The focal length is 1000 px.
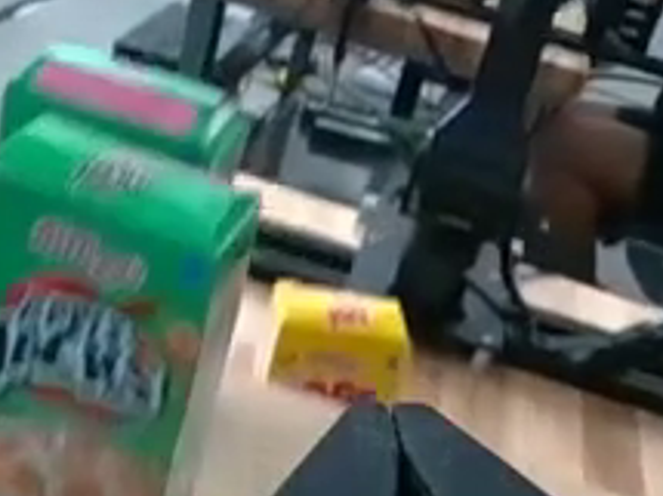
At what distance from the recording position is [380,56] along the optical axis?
1.82 m

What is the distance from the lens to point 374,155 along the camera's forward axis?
279.5 cm

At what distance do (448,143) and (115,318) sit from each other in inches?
18.25

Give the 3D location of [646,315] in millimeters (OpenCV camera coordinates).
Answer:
(273, 59, 872)

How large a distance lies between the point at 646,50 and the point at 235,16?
0.88m

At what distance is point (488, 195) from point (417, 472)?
2.091 feet

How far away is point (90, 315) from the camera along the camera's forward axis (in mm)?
282

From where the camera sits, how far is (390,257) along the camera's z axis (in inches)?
30.73

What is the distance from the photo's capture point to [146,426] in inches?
11.47

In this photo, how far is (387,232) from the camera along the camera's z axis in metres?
0.80

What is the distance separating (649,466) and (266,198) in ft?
1.30

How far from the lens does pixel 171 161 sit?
295mm

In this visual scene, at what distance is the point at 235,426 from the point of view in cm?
39.1

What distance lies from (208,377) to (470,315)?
1.632ft

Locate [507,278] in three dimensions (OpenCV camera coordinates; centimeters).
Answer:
(13.6, 2.4, 77.8)

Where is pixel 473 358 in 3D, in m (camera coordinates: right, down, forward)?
(0.107, 0.085, 0.759)

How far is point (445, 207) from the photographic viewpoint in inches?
28.80
